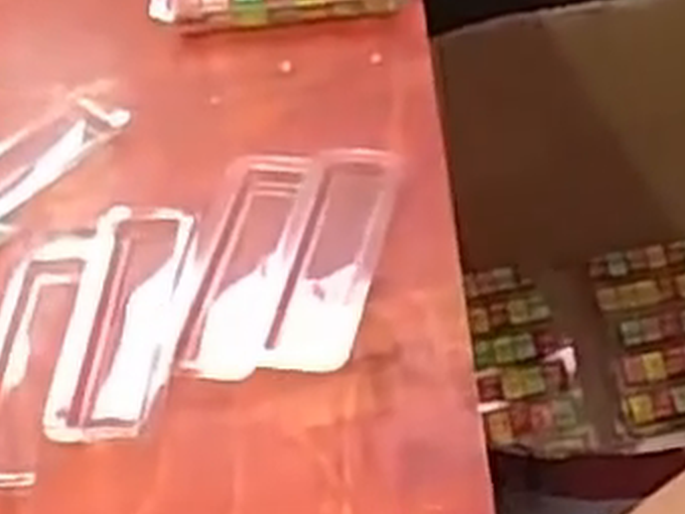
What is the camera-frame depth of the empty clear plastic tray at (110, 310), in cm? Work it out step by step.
Edges: (158, 207), (91, 442)
Real size across the line of sight ~ 11.1 cm
Apparent size = sqrt((158 - 91)**2 + (442 - 207)**2) = 244 px
Focal length ~ 1370 px
Distance from the camera = focal length * real size / apparent size = 1370 * 11.1 / 244 = 62.3 cm
